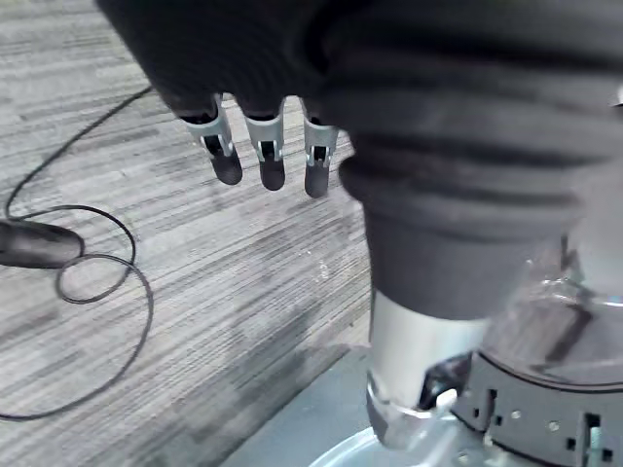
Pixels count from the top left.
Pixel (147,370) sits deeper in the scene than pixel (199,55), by 386 mm.
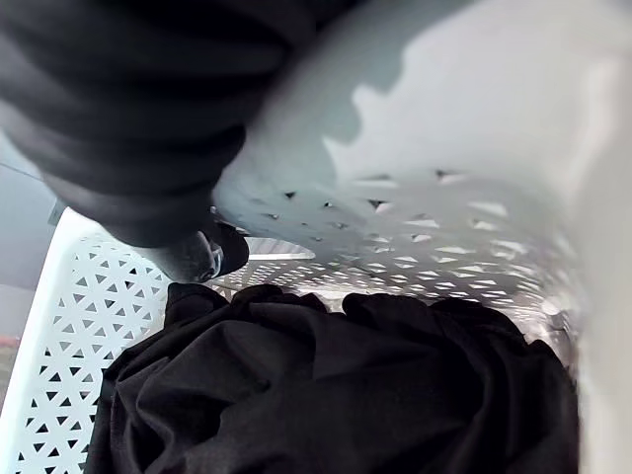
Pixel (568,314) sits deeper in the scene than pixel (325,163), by 21 mm.
